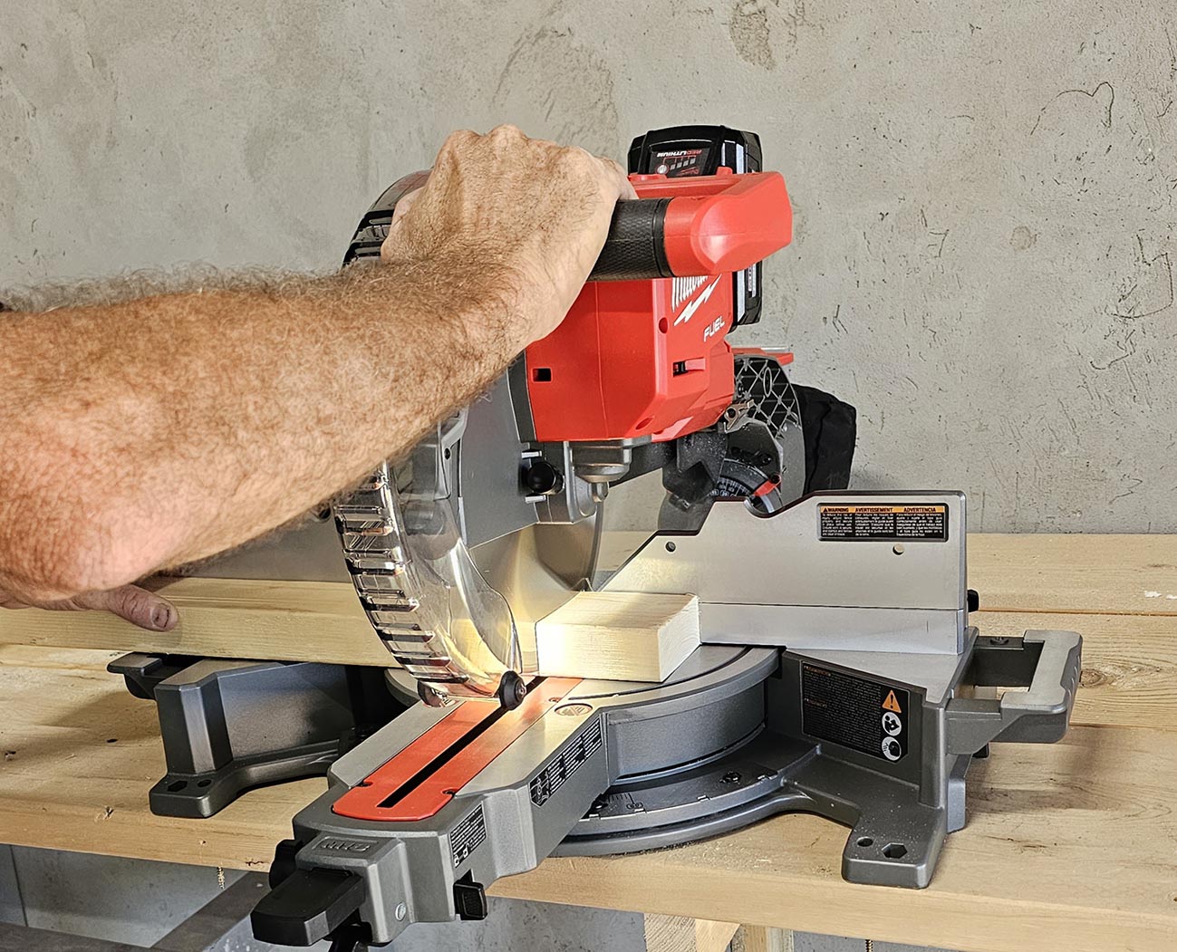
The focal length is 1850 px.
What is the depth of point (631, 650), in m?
1.354
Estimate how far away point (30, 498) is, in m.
0.943
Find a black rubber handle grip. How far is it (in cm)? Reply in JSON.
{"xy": [307, 906], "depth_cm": 107.9}
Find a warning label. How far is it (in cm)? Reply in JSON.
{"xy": [882, 523], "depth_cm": 140.1}
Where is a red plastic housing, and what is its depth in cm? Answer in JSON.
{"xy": [660, 321], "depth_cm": 123.5}
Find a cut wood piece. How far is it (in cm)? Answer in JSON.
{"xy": [618, 636], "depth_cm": 135.5}
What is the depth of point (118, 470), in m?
0.952
